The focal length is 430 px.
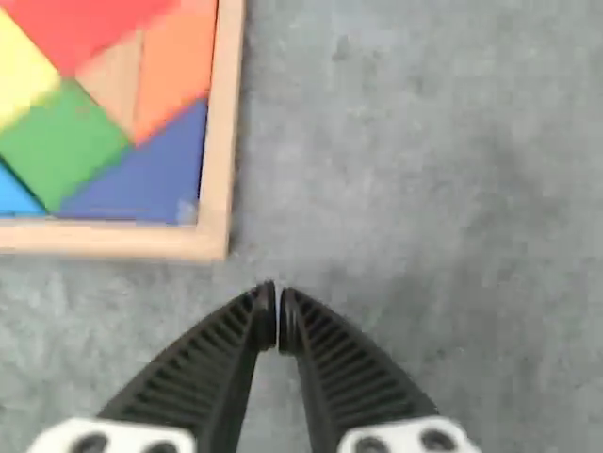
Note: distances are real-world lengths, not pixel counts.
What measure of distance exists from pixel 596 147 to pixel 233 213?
0.466 feet

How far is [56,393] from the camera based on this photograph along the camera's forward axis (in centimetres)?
14.1

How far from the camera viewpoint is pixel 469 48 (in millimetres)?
177

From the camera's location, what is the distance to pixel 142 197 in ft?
0.494

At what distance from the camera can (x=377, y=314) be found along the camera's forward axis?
0.485ft

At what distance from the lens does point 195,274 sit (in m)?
0.151

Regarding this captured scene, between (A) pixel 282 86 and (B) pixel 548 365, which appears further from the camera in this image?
(A) pixel 282 86

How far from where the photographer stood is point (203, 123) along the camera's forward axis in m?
0.159

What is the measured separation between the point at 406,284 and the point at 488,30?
0.371ft

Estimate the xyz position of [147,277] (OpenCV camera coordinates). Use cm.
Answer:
(-5.2, 2.0, 15.0)

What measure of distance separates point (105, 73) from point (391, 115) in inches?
4.33

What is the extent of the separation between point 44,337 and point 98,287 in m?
0.023

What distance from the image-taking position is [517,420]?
140mm

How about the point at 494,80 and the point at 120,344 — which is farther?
the point at 494,80

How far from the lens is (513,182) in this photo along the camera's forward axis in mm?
162

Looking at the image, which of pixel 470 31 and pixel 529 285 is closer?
pixel 529 285

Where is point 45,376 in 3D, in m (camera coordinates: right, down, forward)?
(-0.083, 0.051, 0.142)

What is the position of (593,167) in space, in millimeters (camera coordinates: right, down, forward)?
(113, -21, 164)

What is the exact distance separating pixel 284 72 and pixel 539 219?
11.2cm

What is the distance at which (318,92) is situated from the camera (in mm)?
170

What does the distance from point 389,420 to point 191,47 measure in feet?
0.476
